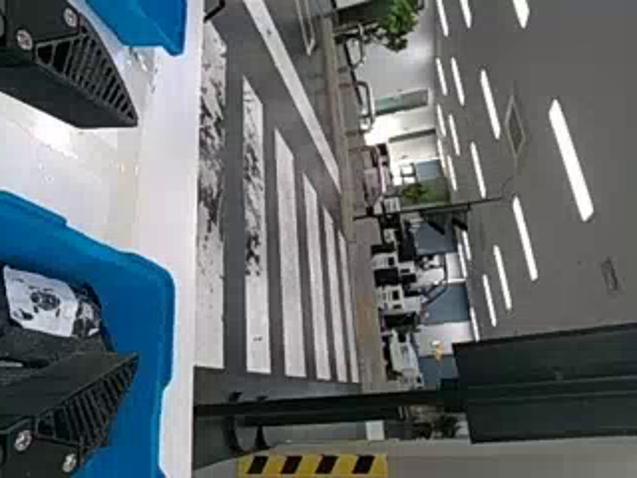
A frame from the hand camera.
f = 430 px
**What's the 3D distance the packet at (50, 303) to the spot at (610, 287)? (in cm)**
roughly 466.6 centimetres

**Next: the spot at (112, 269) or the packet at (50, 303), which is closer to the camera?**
Looks like the packet at (50, 303).

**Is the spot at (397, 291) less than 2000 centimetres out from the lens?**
Yes

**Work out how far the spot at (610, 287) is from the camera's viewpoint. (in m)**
That's 4.029 metres.

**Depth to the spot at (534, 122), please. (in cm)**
It's 537.1 centimetres away.

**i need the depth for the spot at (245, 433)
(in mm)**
Around 2406 millimetres.

